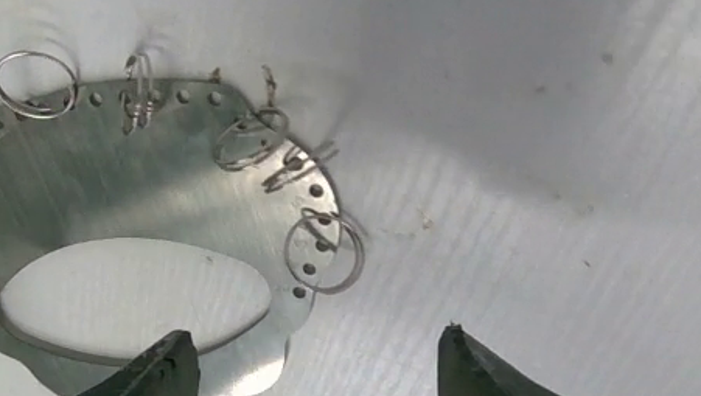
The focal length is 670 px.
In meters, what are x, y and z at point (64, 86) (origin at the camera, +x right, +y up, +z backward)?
(-0.086, 0.033, -0.200)

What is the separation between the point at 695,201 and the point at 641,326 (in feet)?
0.129

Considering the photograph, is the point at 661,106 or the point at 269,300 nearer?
the point at 661,106

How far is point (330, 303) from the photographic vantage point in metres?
0.209

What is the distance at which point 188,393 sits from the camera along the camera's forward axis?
13.2cm

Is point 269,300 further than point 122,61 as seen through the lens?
Yes

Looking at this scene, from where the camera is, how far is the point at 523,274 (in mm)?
190

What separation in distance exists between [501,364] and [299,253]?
9.7 cm

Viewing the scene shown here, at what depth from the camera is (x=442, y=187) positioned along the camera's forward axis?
18.5cm

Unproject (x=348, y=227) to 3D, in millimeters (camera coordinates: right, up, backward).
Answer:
(-1, -9, -196)

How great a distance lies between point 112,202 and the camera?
0.698 feet

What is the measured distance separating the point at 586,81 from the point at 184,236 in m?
0.125

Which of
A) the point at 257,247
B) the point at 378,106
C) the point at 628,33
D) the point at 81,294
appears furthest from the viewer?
the point at 81,294

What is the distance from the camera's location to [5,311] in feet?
0.812

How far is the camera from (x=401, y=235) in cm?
19.4

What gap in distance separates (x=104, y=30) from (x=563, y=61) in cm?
12.3

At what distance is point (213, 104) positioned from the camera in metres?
0.190

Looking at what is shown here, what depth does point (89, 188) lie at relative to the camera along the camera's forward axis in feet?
0.696

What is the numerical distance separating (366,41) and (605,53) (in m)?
0.057

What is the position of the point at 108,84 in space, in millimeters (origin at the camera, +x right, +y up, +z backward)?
(-71, 33, -195)

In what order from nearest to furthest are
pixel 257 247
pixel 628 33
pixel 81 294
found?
pixel 628 33 → pixel 257 247 → pixel 81 294

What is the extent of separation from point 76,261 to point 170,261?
37mm

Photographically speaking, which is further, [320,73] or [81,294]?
[81,294]
